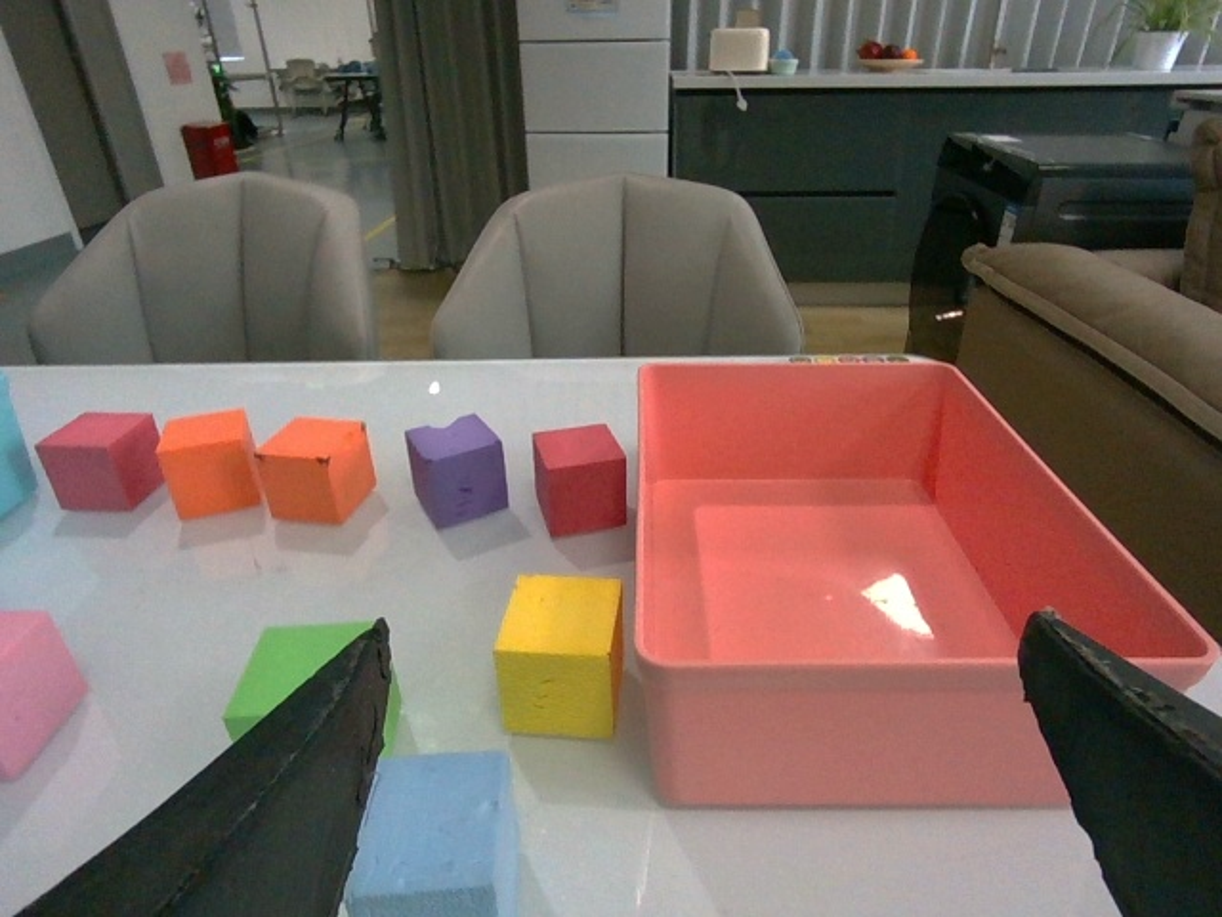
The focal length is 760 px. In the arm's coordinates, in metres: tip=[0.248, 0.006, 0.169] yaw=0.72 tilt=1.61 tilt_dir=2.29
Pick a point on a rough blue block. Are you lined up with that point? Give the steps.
Rough blue block: at (436, 833)
Spot straight below the gripper: below the image
Error right in the image ≈ -0.082 m
Error up in the image ≈ 0.113 m
Image right, in the arm's axes = (cos(yaw), sin(yaw)) = (cos(0.72), sin(0.72)) = (0.752, 0.659)
Image up, in the arm's axes = (-sin(yaw), cos(yaw)) = (-0.659, 0.752)
Move = error right * image right + error up * image up = -0.082 * (0.752, 0.659) + 0.113 * (-0.659, 0.752) = (-0.136, 0.031) m
Goal = tip + move = (0.248, 0.006) + (-0.136, 0.031) = (0.112, 0.037) m
Distance to move = sqrt((-0.136)^2 + 0.031^2) = 0.139 m
Lined up (within 0.02 m)? 0.139 >= 0.02, so no
